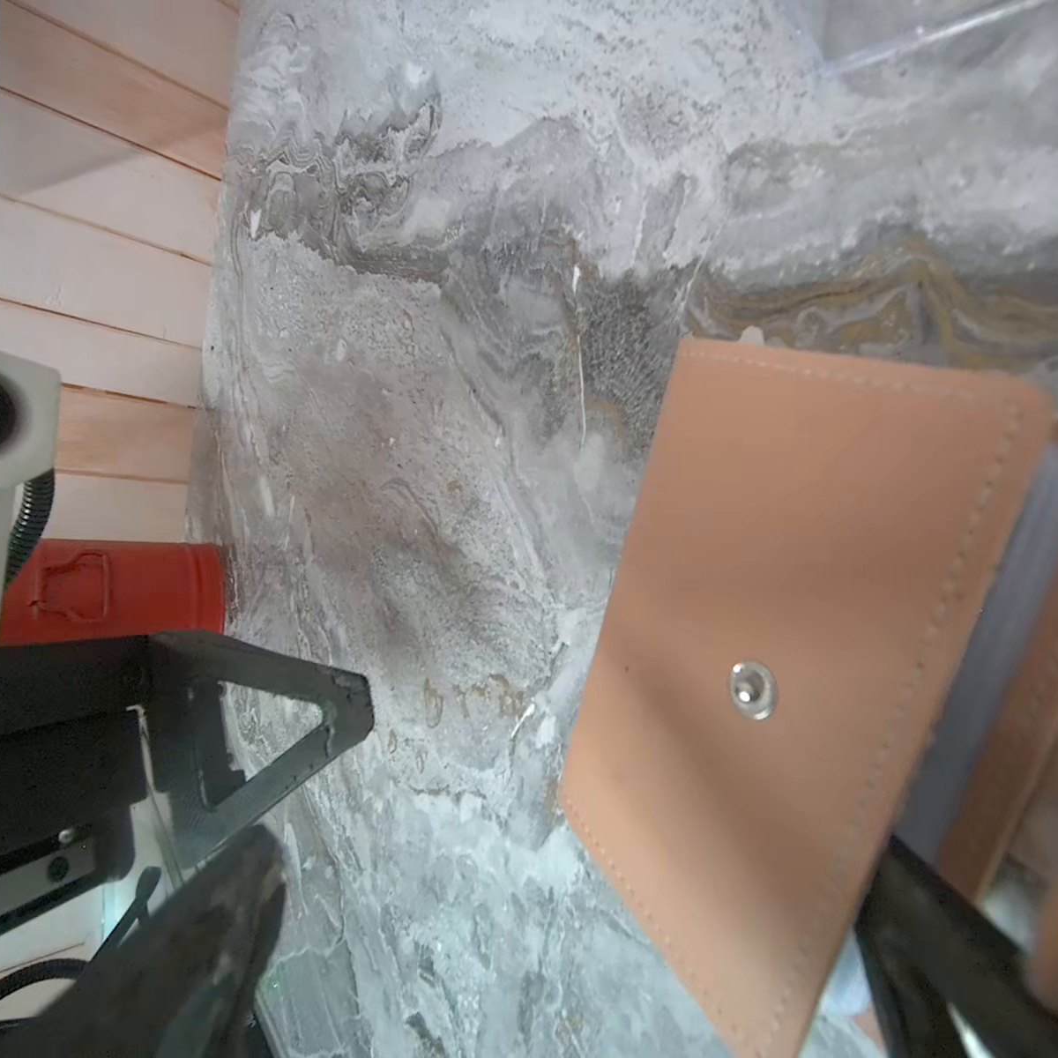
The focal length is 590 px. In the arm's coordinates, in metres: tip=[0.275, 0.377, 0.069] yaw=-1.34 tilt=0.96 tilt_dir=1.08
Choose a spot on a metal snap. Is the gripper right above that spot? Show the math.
Metal snap: pixel (750, 677)
Where the gripper would land: (667, 808)
Error right in the picture ≈ 0.019 m
Error up in the picture ≈ 0.025 m
Picture right, in the arm's axes = (cos(yaw), sin(yaw)) = (cos(-1.34), sin(-1.34)) = (0.229, -0.973)
Picture up, in the arm's axes = (-sin(yaw), cos(yaw)) = (0.973, 0.229)
Move = error right × picture right + error up × picture up = 0.019 × (0.229, -0.973) + 0.025 × (0.973, 0.229) = (0.029, -0.013) m
Target = tip + move = (0.275, 0.377) + (0.029, -0.013) = (0.304, 0.364) m
Distance to move = √(0.029² + (-0.013)²) = 0.032 m
Lined up (within 0.02 m)? 0.032 ≥ 0.02, so no
